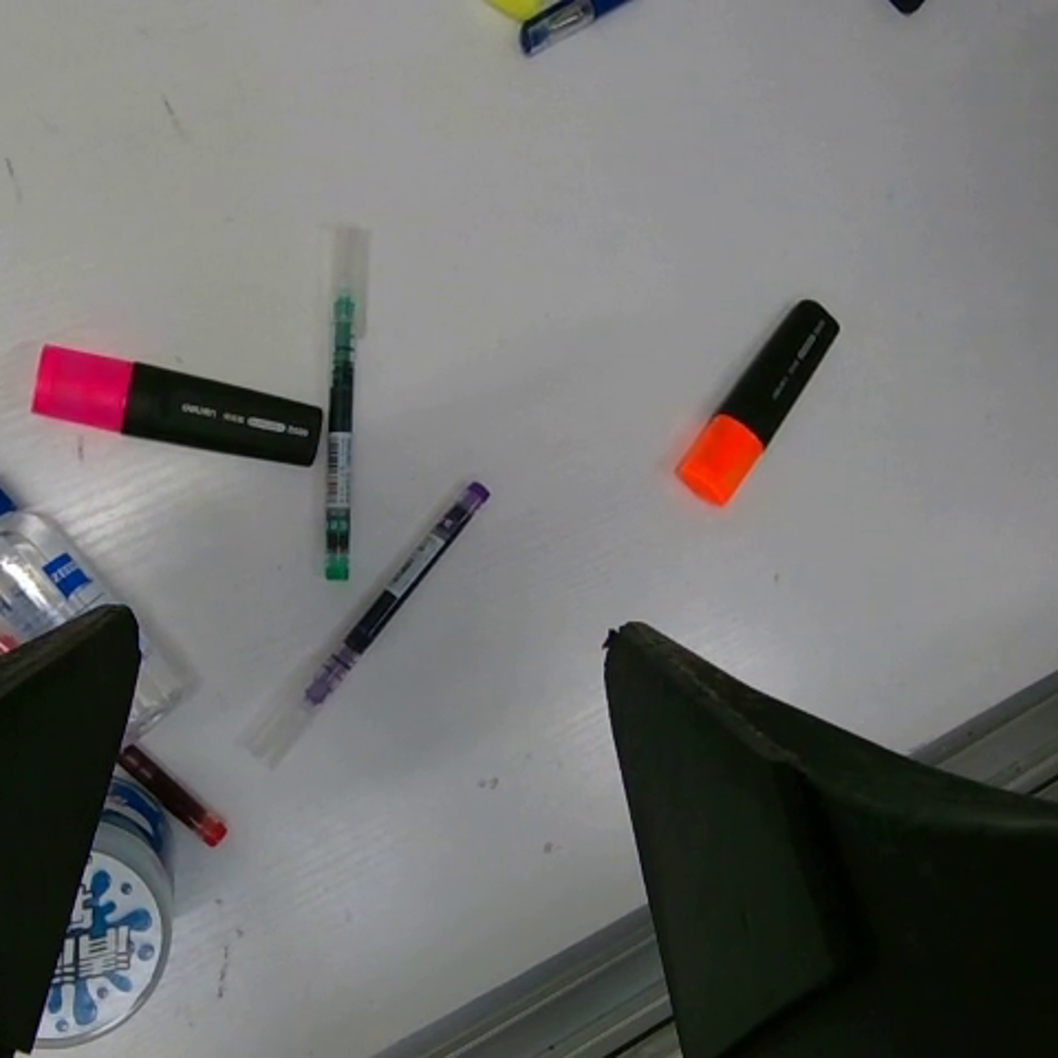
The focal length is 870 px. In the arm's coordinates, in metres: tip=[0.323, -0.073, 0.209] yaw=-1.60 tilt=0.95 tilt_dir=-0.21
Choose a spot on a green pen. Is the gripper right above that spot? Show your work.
Green pen: at (349, 241)
Going straight down, the gripper lands at: (263, 599)
Gap right in the image ≈ 0.031 m
Gap up in the image ≈ 0.144 m
Image right, in the arm's axes = (cos(yaw), sin(yaw)) = (cos(-1.60), sin(-1.60)) = (-0.029, -1.000)
Image up, in the arm's axes = (-sin(yaw), cos(yaw)) = (1.000, -0.029)
Move = gap right × image right + gap up × image up = 0.031 × (-0.029, -1.000) + 0.144 × (1.000, -0.029) = (0.143, -0.035) m
Target = tip + move = (0.323, -0.073) + (0.143, -0.035) = (0.466, -0.108) m
Distance to move = √(0.143² + (-0.035)²) = 0.147 m
Lined up (within 0.02 m)? 0.147 ≥ 0.02, so no
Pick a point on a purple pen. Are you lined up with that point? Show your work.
Purple pen: at (276, 737)
Going straight down, the gripper lands at: (263, 599)
Gap right in the image ≈ 0.007 m
Gap up in the image ≈ -0.055 m
Image right, in the arm's axes = (cos(yaw), sin(yaw)) = (cos(-1.60), sin(-1.60)) = (-0.029, -1.000)
Image up, in the arm's axes = (-sin(yaw), cos(yaw)) = (1.000, -0.029)
Move = gap right × image right + gap up × image up = 0.007 × (-0.029, -1.000) + (-0.055) × (1.000, -0.029) = (-0.055, -0.005) m
Target = tip + move = (0.323, -0.073) + (-0.055, -0.005) = (0.268, -0.078) m
Distance to move = √((-0.055)² + (-0.005)²) = 0.055 m
Lined up (within 0.02 m)? 0.055 ≥ 0.02, so no
